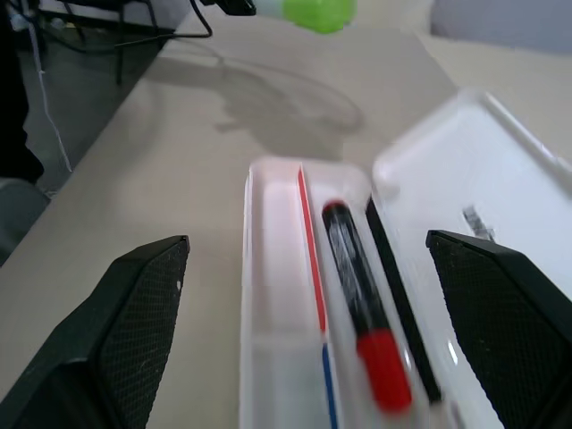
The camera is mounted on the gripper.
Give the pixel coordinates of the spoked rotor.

spoked rotor not found

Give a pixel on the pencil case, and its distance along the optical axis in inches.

(277, 357), 7 inches

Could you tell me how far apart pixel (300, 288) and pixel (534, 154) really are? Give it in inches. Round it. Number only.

5

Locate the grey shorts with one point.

not in view

